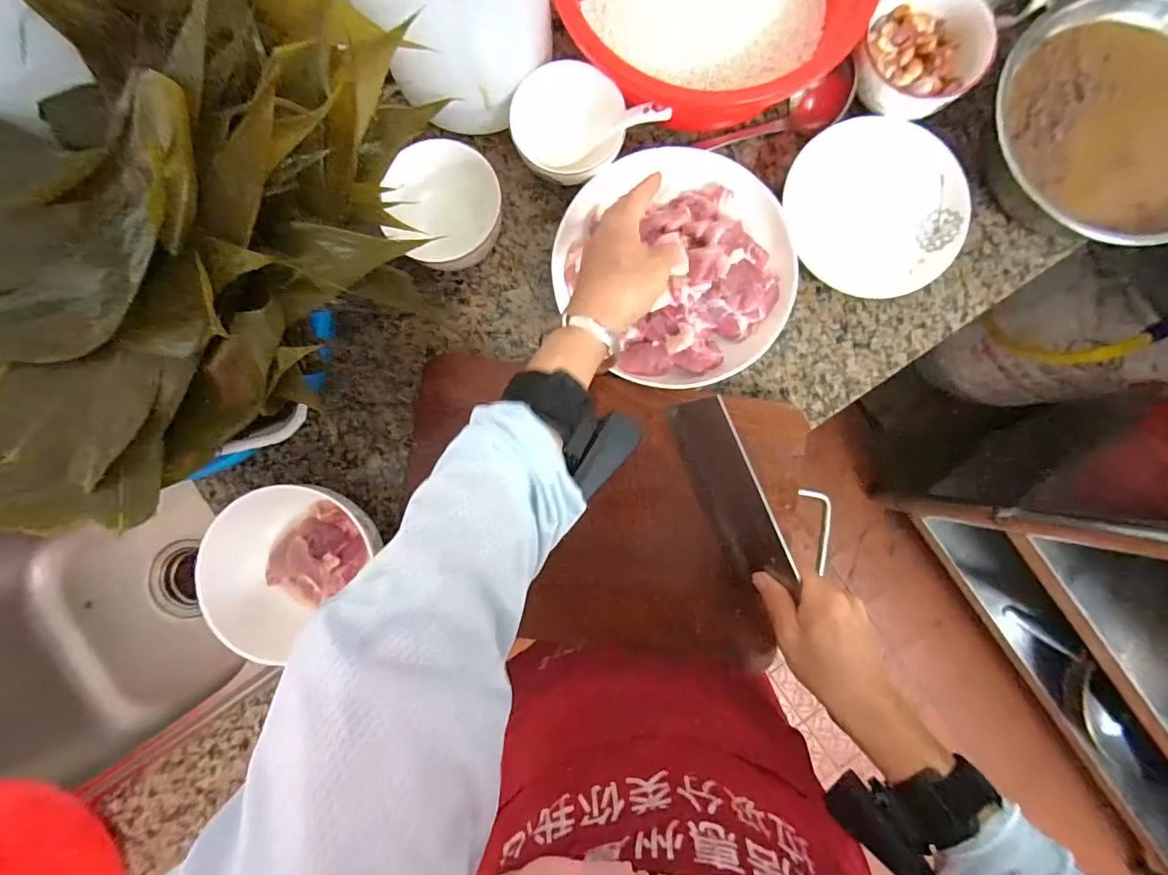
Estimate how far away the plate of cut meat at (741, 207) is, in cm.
46.5
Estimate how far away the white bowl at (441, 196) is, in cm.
47.0
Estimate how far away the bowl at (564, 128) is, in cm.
46.6
